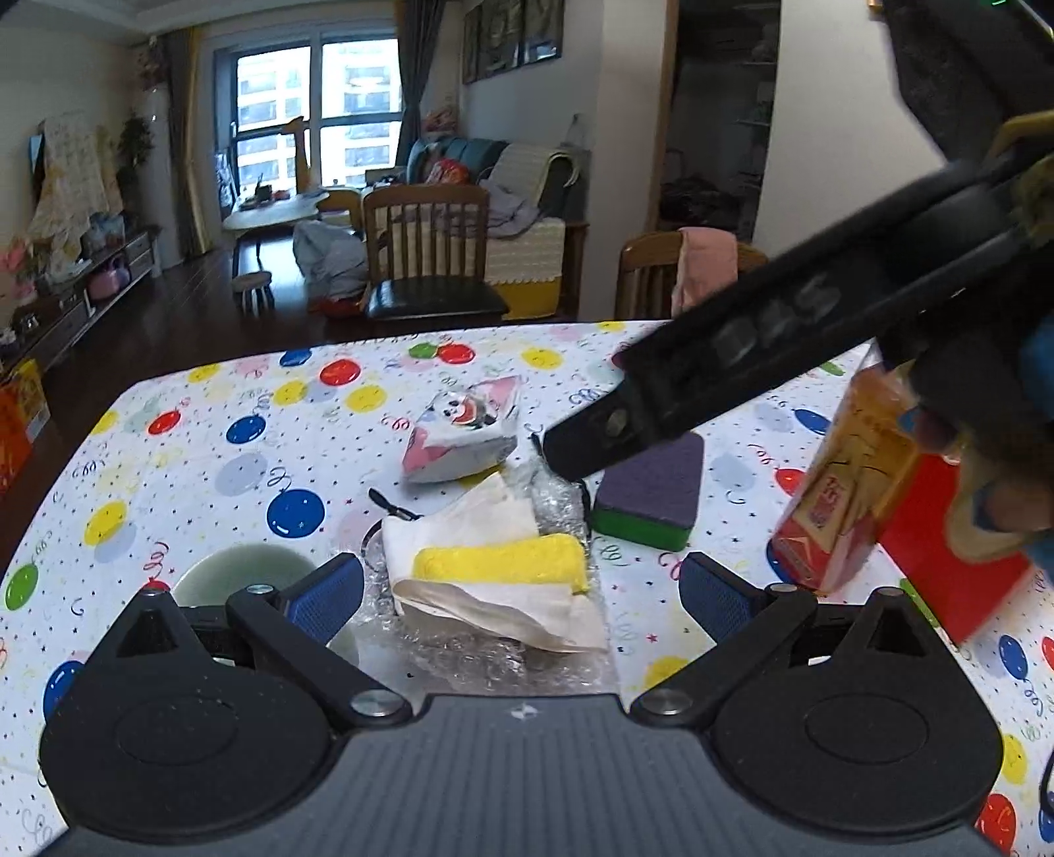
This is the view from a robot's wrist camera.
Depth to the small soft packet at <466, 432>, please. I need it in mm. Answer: ~325 mm.
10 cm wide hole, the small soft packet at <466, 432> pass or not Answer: Yep.
